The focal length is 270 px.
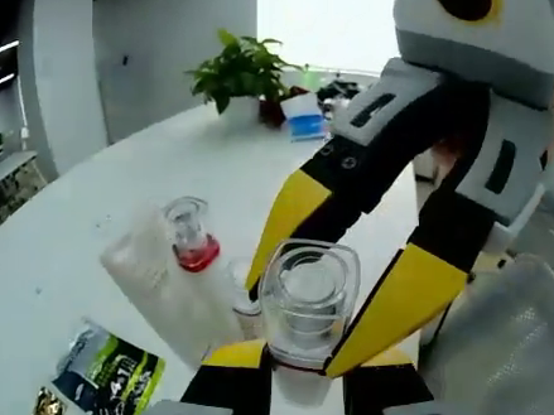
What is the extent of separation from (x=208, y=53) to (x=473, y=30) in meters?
2.645

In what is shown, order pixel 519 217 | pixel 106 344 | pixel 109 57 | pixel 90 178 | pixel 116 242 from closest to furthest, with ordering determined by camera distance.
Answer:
pixel 519 217
pixel 116 242
pixel 106 344
pixel 90 178
pixel 109 57

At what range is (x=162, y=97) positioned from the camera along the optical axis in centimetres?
251.2

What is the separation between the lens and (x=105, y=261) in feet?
0.419

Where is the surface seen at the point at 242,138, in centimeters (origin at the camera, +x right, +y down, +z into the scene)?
(-11.5, -23.2, 86.8)

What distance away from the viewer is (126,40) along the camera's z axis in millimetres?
2222

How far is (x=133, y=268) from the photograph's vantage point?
0.145 m

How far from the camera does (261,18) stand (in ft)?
6.256

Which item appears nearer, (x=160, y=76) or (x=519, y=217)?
(x=519, y=217)

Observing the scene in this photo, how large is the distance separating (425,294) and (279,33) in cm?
242.7

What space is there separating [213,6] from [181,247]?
263.7cm

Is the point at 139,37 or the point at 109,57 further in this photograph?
the point at 109,57

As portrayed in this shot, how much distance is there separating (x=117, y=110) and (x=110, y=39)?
0.930 meters

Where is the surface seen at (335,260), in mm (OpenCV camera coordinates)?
(17, 16, 77)

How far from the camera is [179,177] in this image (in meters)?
0.640

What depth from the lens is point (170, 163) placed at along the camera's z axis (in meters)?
0.729

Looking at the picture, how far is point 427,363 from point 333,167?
0.867 feet

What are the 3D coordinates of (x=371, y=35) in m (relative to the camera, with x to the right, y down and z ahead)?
(0.725, -1.410, 1.739)

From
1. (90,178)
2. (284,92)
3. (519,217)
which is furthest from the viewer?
(284,92)

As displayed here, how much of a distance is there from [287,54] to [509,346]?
2375 mm

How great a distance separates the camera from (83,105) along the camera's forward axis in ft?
6.553

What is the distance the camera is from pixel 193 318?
8.03 inches

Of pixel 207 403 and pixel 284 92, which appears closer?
pixel 207 403
